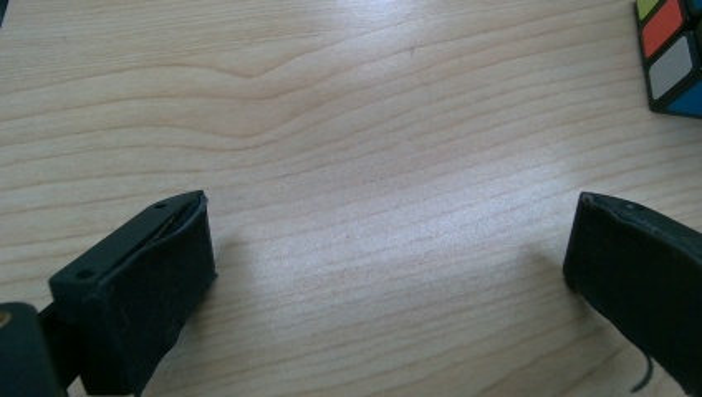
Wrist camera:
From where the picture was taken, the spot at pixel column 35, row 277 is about 9.6 cm away.
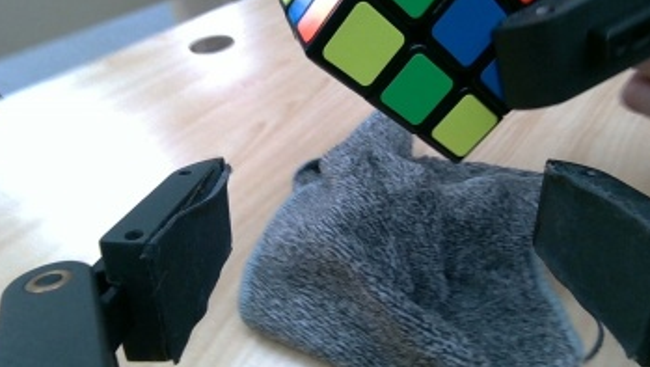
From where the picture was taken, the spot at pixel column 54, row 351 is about 5.3 cm away.
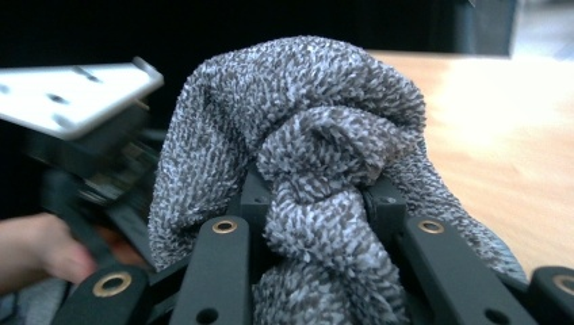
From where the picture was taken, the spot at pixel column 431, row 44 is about 125.3 cm away.
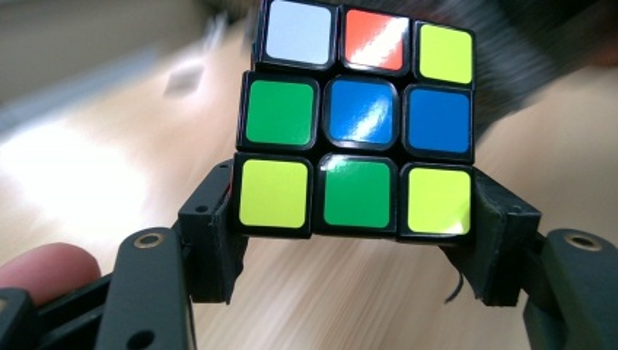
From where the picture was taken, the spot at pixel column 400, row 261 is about 20.4 cm away.
